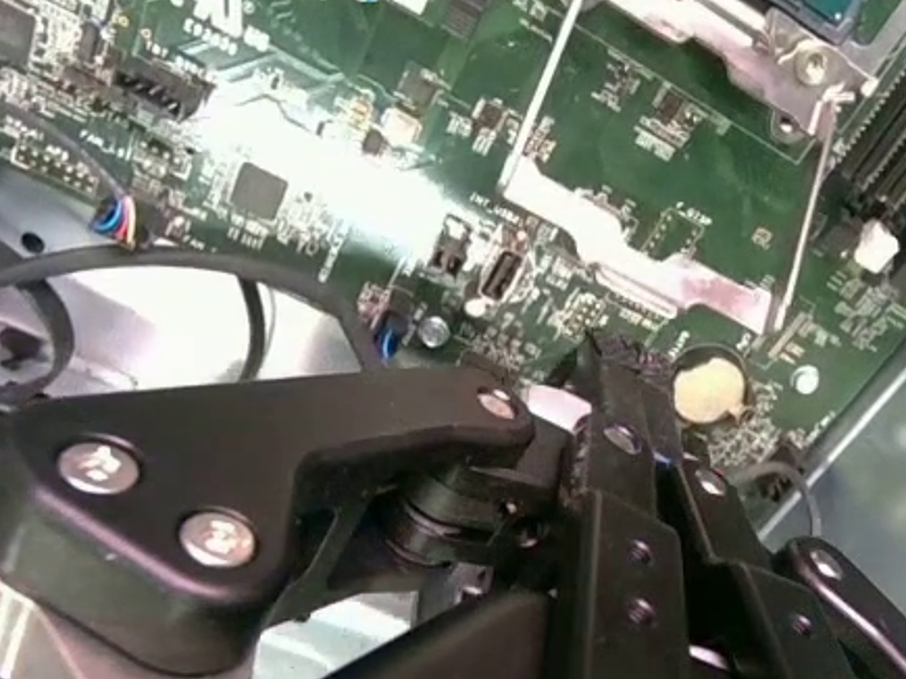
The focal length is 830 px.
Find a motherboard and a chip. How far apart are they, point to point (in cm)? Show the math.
Motherboard: at (738, 153), depth ~ 19.2 cm
Chip: at (257, 194), depth ~ 19.4 cm
Offset across the image ~ 11.3 cm
Depth offset = 19.4 - 19.2 = 0.2 cm
Distance = sqrt(offset across the image**2 + depth offset**2) = sqrt(11.3**2 + 0.2**2) = 11.3 cm
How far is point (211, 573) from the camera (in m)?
0.065
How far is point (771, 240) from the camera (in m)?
0.205
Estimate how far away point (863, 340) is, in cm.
22.1
